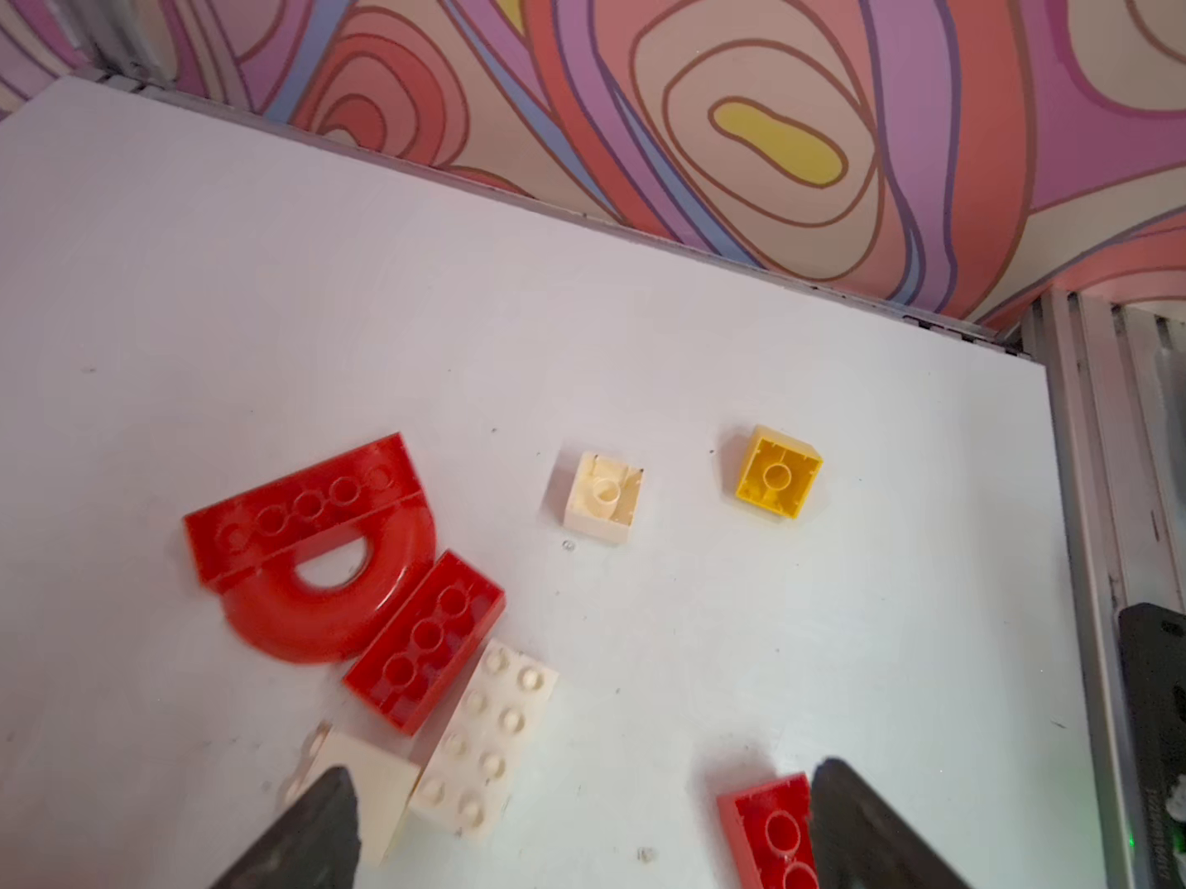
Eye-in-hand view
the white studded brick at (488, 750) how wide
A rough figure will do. 3 cm.
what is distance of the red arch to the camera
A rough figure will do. 24 cm.
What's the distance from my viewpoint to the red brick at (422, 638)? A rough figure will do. 23 cm.
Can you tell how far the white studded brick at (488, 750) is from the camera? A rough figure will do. 21 cm.
